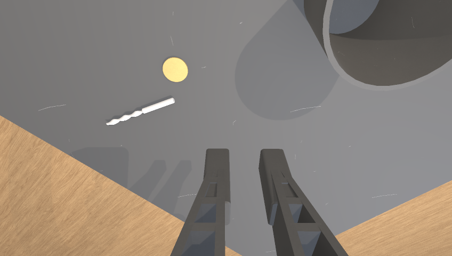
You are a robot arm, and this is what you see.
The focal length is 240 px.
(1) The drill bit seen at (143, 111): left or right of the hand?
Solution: left
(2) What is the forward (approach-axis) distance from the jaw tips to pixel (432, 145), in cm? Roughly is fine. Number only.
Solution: 12
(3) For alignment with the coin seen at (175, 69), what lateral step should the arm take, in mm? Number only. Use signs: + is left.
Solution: 52
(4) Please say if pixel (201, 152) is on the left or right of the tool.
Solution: left
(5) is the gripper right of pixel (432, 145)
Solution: no
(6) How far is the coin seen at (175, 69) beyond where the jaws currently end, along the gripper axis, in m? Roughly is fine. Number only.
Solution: 0.12
